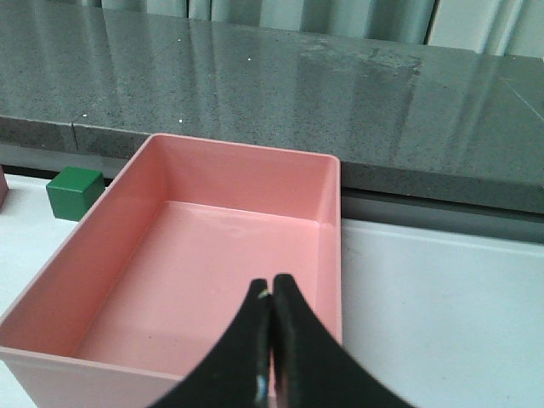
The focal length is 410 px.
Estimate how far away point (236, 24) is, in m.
1.069
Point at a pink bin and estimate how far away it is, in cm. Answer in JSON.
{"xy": [201, 217], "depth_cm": 54.5}
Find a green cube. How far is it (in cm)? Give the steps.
Location: (74, 190)
Edge pixels: (53, 214), (90, 170)
Size in pixels = √((90 - 53)² + (214 - 170)²) = 57 px
Physical size ≈ 7.0 cm
Depth = focal length × physical size / size in pixels = 410 × 7.0 / 57 = 50.4 cm
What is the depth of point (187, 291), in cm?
44.0
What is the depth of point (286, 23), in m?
1.066
